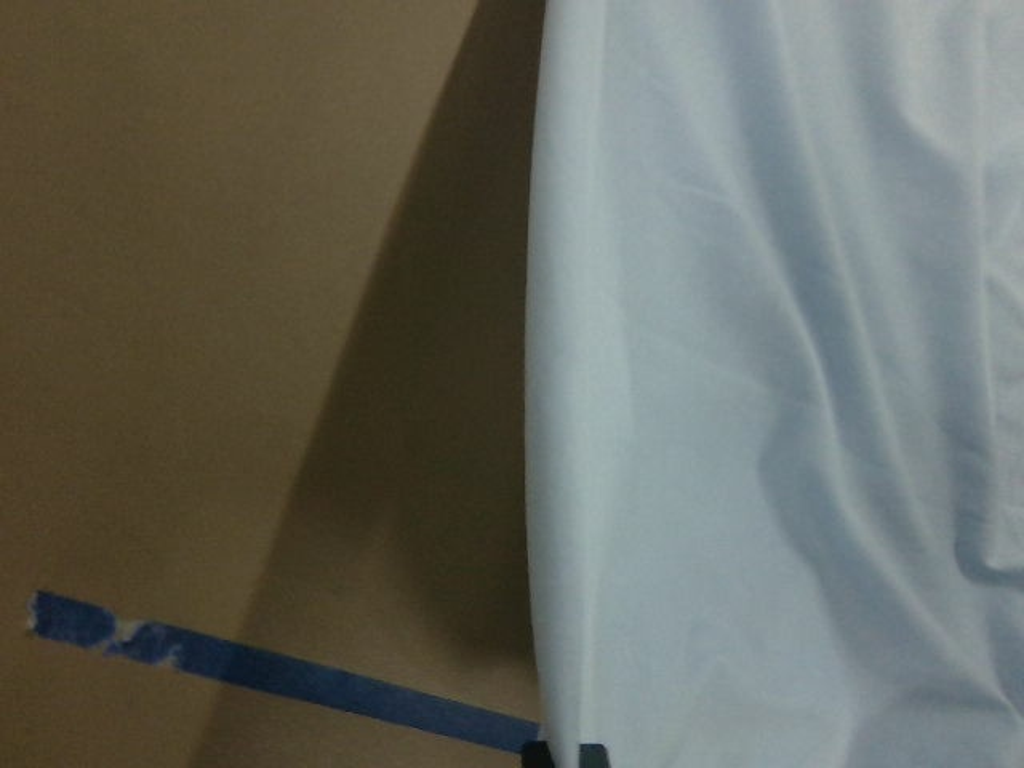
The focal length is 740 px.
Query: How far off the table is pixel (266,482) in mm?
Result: about 0 millimeters
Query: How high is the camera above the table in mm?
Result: about 208 millimeters
